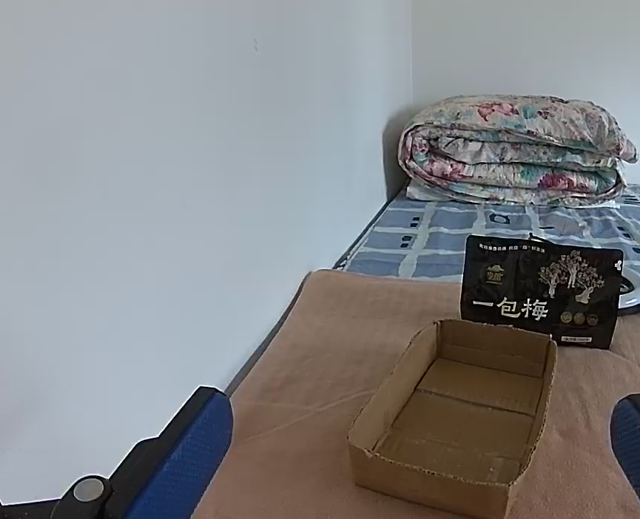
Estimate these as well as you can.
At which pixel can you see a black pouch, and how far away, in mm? (541, 299), 596 mm
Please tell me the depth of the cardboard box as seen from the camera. 495 mm or so.
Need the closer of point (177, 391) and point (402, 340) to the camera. Point (177, 391) is closer to the camera.
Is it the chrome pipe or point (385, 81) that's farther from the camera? I don't see a chrome pipe.
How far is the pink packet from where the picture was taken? I don't see any pink packet in this image.
